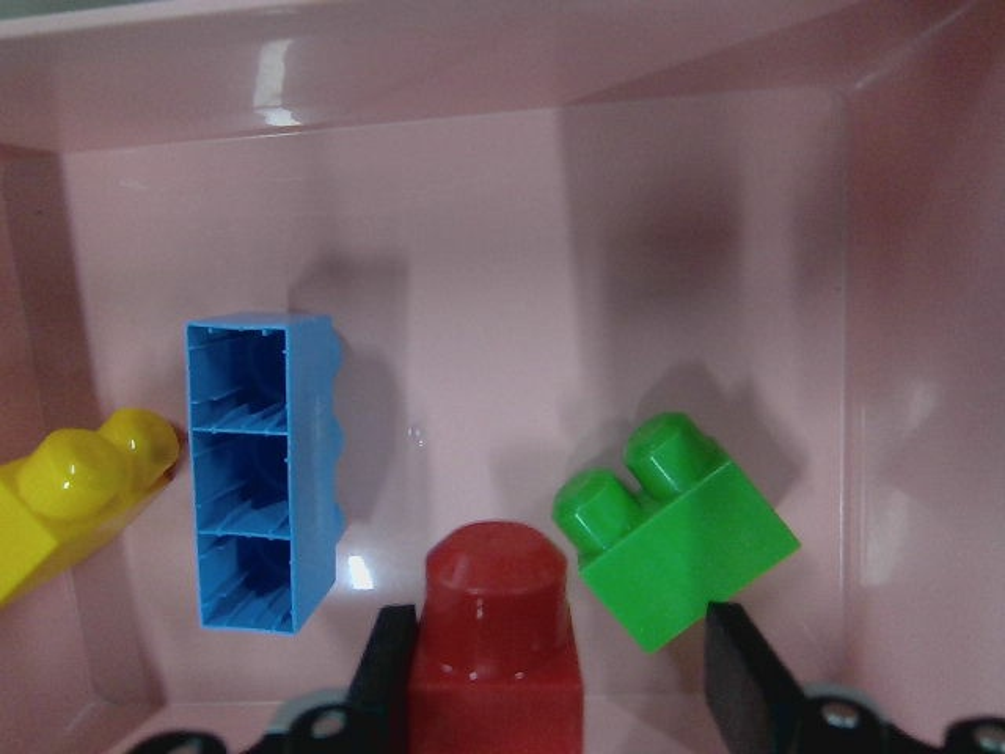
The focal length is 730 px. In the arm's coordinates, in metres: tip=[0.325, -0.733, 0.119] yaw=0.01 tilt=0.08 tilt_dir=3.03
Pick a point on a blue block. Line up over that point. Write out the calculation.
Blue block: pixel (263, 431)
Going straight down, the gripper lands at: (559, 640)
Error right in the image ≈ -0.087 m
Error up in the image ≈ 0.038 m
Image right, in the arm's axes = (cos(yaw), sin(yaw)) = (cos(0.01), sin(0.01)) = (1.000, 0.010)
Image up, in the arm's axes = (-sin(yaw), cos(yaw)) = (-0.010, 1.000)
Move = error right · image right + error up · image up = -0.087 · (1.000, 0.010) + 0.038 · (-0.010, 1.000) = (-0.087, 0.037) m
New position = tip + move = (0.325, -0.733) + (-0.087, 0.037) = (0.238, -0.696) m
Distance to move = √((-0.087)² + 0.037²) = 0.095 m
Already lined up (within 0.02 m)? 0.095 ≥ 0.02, so no
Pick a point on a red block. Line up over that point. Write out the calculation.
Red block: pixel (497, 682)
Going straight down, the gripper lands at: (559, 640)
Error right in the image ≈ -0.012 m
Error up in the image ≈ 0.001 m
Image right, in the arm's axes = (cos(yaw), sin(yaw)) = (cos(0.01), sin(0.01)) = (1.000, 0.010)
Image up, in the arm's axes = (-sin(yaw), cos(yaw)) = (-0.010, 1.000)
Move = error right · image right + error up · image up = -0.012 · (1.000, 0.010) + 0.001 · (-0.010, 1.000) = (-0.012, 0.001) m
New position = tip + move = (0.325, -0.733) + (-0.012, 0.001) = (0.313, -0.732) m
Distance to move = √((-0.012)² + 0.001²) = 0.012 m
Already lined up (within 0.02 m)? 0.012 < 0.02, so yes
